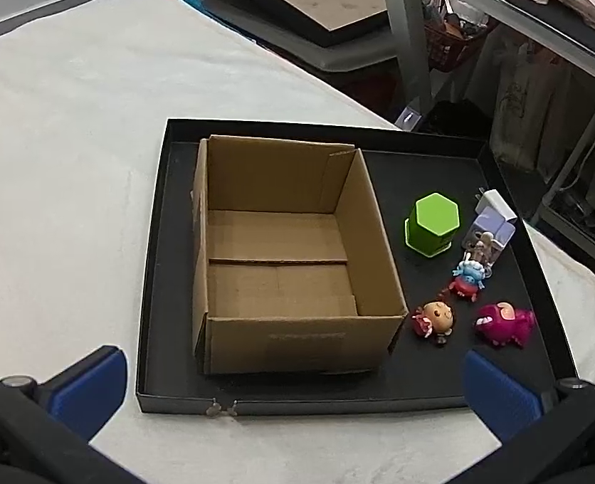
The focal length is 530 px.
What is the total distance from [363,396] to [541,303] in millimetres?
223

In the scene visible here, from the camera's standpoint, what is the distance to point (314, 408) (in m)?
0.40

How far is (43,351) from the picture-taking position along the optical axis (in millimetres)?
402

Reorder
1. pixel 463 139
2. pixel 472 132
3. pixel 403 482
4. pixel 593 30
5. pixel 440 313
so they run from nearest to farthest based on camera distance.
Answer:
pixel 403 482
pixel 440 313
pixel 593 30
pixel 463 139
pixel 472 132

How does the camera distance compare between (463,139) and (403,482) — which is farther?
(463,139)

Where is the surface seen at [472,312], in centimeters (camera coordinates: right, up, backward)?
(17.2, -7.0, -50.2)

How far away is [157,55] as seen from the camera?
71.5 centimetres

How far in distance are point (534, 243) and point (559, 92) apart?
379 millimetres

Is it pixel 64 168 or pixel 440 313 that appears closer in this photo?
pixel 440 313

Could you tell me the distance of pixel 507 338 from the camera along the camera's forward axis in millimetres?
470

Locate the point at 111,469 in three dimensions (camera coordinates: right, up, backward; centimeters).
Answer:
(-2.6, -3.2, -6.7)

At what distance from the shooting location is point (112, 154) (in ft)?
1.87

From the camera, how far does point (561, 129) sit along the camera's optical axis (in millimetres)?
829

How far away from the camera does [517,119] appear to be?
85.8 cm

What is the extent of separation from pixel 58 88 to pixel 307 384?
507 mm

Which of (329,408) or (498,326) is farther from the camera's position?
(498,326)

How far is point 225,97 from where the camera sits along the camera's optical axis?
2.186ft

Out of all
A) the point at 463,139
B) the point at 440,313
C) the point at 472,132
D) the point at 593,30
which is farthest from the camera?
the point at 472,132

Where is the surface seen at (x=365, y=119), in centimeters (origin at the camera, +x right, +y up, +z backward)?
(8.8, 15.9, -67.4)

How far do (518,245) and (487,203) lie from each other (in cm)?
5.8

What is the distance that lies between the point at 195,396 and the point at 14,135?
1.309 feet

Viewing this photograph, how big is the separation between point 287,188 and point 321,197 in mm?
36

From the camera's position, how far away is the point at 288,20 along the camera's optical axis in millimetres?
844
